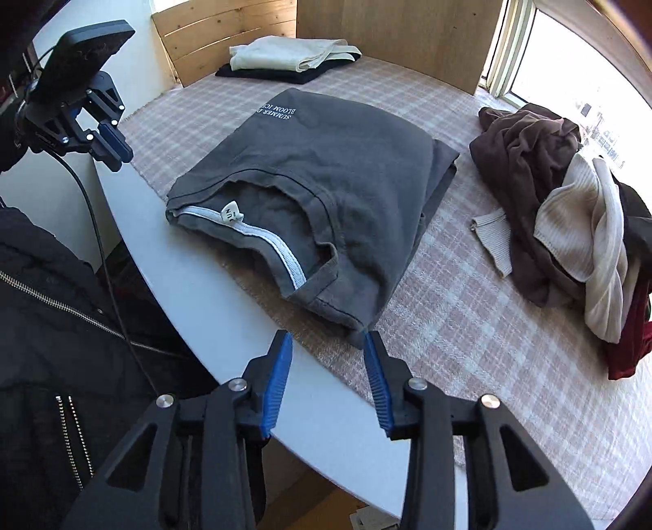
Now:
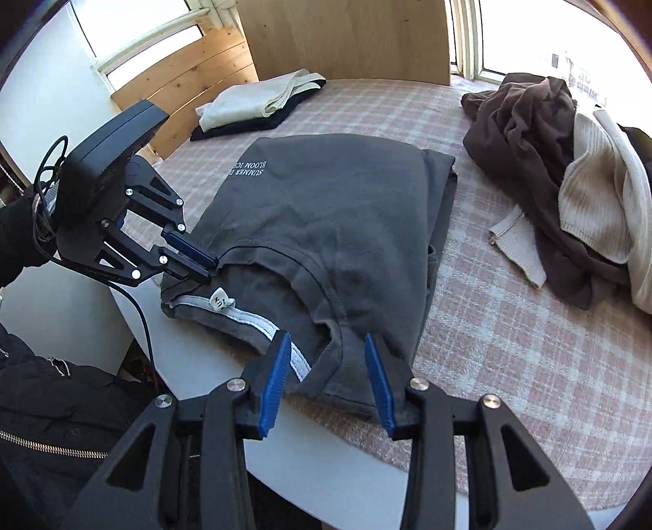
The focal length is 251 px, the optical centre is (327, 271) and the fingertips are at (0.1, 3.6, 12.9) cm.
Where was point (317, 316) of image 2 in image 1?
[321, 239]
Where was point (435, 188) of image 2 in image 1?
[436, 172]
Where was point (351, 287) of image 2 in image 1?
[354, 222]
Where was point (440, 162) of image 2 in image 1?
[446, 152]
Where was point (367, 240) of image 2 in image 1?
[375, 192]
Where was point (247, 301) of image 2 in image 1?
[257, 218]
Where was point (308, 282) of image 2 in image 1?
[319, 210]
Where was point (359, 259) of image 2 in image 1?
[366, 203]
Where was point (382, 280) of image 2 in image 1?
[381, 225]
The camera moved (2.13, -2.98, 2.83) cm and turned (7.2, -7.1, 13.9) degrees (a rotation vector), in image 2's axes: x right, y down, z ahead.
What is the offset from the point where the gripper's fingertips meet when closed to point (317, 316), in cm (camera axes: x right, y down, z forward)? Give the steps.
Same point in image 1: (321, 239)
Lens distortion: small
With the camera's turn undone = (321, 239) rotated by (-7.2, 7.1, -13.9) degrees = (348, 269)
Shift in y = 269 - 316 = -47 px
Pixels from centre = 269 - 271 = -2 px
Depth = (focal length · move down - pixels from centre · move ahead) / shift = (251 · (-2.98) - (-2) · 2.83) / (-47) = (-747.98 - (-5.66)) / (-47) = -742.32 / (-47) = 15.8 cm
Right of the camera = (x - centre x) · depth / focal length = (317 - 327) · 15.8 / 251 = -0.6 cm
Down from the camera = (y - centre y) · depth / focal length = (316 - 271) · 15.8 / 251 = 2.8 cm
Offset = (right, down, depth) - fingertips = (-0.6, 2.8, 15.8) - (0.1, 3.6, 12.9) = (-0.7, -0.8, 2.9) cm
Between the fingers? no
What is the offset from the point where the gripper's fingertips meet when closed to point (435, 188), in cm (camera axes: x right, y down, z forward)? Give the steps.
Same point in image 1: (436, 172)
Lens distortion: too large to triangulate
Depth ≈ 21.1 cm
Right of the camera ≈ 10.1 cm
Down from the camera ≈ -7.9 cm
Offset = (right, down, depth) - fingertips = (10.1, -7.9, 21.1) - (0.1, 3.6, 12.9) = (10.0, -11.5, 8.2) cm
Between the fingers? no
